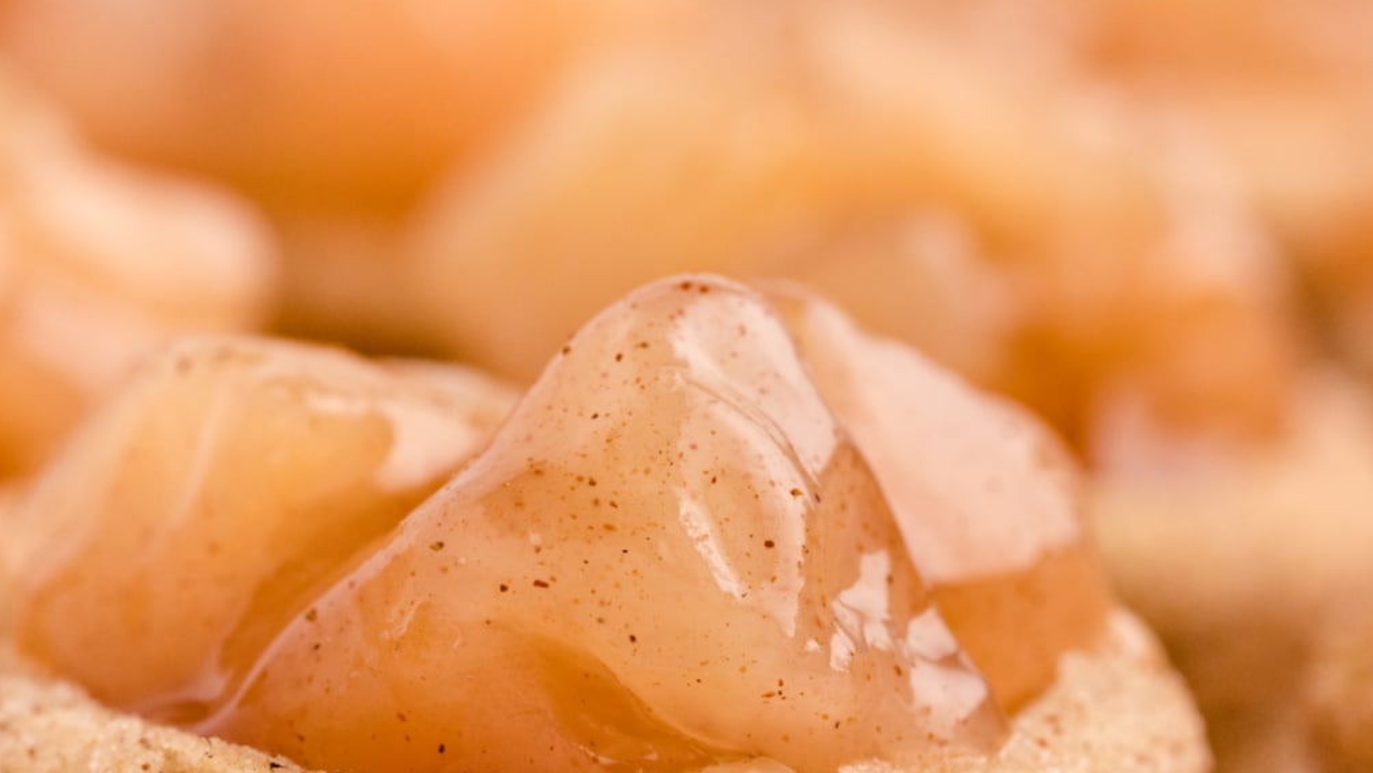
Need depth of the glossy apple filling located at (566, 550) from the camera. -> Its depth is about 18.9 centimeters.
